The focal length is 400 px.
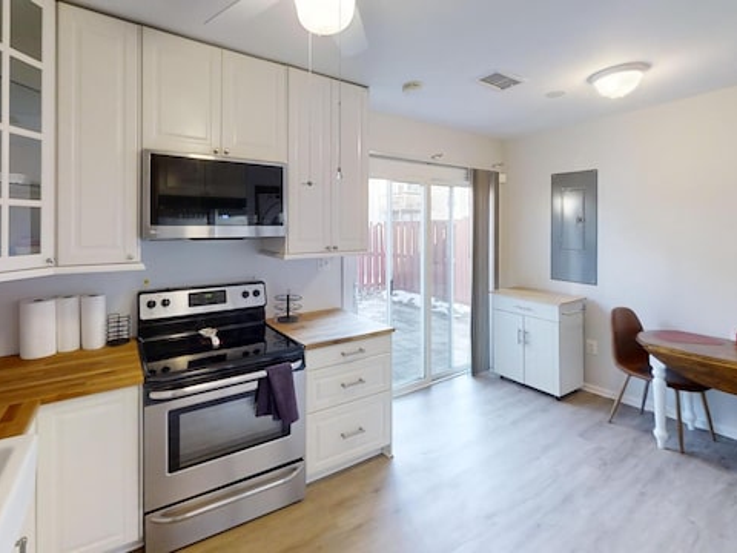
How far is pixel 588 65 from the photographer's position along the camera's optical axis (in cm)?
257

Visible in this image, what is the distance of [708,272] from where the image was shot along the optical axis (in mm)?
3259

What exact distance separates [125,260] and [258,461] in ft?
4.11

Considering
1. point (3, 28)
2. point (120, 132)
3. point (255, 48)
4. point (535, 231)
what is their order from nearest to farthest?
point (3, 28) → point (120, 132) → point (255, 48) → point (535, 231)

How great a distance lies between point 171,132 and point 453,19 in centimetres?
152

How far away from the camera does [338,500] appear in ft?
7.45

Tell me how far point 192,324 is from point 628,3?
2739 mm

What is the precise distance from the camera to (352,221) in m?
2.77

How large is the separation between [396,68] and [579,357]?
121 inches

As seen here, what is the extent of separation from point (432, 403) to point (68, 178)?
124 inches

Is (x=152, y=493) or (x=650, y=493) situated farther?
(x=650, y=493)

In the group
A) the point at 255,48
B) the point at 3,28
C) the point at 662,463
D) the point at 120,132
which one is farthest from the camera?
the point at 662,463

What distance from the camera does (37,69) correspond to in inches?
61.9

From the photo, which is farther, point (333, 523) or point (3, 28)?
point (333, 523)

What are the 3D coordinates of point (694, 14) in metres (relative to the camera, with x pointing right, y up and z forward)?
(1.51, 1.22, 2.03)

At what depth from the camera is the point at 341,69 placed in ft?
8.22

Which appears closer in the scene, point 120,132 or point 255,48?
point 120,132

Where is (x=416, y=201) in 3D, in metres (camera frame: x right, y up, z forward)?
(0.44, 0.72, 3.91)

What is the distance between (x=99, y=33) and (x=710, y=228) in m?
4.14

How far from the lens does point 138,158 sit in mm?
1905

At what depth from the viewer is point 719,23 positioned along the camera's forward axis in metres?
2.14

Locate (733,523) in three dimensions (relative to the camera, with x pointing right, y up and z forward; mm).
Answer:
(1877, -1285, 2288)

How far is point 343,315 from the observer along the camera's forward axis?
2948mm
